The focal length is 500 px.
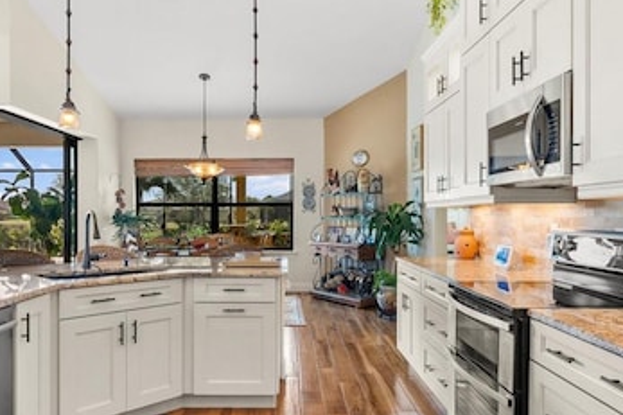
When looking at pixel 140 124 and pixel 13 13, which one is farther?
pixel 140 124

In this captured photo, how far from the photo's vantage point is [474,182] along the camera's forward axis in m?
3.20

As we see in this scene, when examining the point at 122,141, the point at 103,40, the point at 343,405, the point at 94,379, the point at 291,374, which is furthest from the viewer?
the point at 122,141

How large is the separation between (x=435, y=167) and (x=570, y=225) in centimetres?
135

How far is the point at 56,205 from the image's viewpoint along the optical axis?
24.2ft

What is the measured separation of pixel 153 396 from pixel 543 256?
2.50m

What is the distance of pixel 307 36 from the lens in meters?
5.54

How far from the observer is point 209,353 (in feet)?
10.4

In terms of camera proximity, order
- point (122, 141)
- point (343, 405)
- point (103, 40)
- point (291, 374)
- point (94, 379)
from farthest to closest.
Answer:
point (122, 141)
point (103, 40)
point (291, 374)
point (343, 405)
point (94, 379)

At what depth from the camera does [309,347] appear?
15.5ft

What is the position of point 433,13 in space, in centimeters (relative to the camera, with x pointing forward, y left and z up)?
(338, -80, 128)

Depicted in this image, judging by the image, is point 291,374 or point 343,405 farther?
point 291,374

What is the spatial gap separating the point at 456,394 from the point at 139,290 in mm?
1869

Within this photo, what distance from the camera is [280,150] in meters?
8.10

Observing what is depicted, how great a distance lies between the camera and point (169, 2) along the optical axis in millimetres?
4803

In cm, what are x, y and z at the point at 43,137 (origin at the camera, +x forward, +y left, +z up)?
(657, 360, 94)

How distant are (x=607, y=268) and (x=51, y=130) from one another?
18.1 ft

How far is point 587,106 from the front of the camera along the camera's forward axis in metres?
2.01

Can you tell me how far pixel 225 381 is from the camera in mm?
3190

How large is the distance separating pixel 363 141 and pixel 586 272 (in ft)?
17.0

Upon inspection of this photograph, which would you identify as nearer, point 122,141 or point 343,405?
point 343,405

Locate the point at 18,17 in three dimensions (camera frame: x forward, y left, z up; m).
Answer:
(4.36, 2.62, 1.70)

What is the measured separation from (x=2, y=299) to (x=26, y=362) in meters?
0.38
